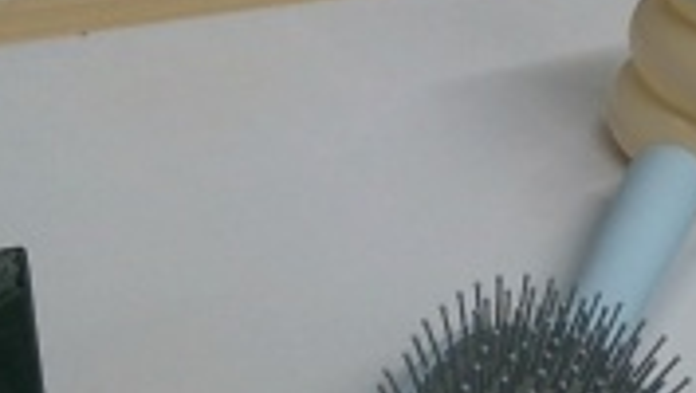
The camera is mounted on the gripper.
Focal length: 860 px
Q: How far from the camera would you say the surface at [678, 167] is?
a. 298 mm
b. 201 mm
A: a
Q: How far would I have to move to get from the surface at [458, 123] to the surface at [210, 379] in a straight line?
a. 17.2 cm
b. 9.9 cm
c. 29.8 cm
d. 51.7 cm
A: a
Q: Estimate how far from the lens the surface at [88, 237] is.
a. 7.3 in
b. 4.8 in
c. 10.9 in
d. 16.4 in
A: c
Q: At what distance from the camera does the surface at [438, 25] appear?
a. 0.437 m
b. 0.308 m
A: a
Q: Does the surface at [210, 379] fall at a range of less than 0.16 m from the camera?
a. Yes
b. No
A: b
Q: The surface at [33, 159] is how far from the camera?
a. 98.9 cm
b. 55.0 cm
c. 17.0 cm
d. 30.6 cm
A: d
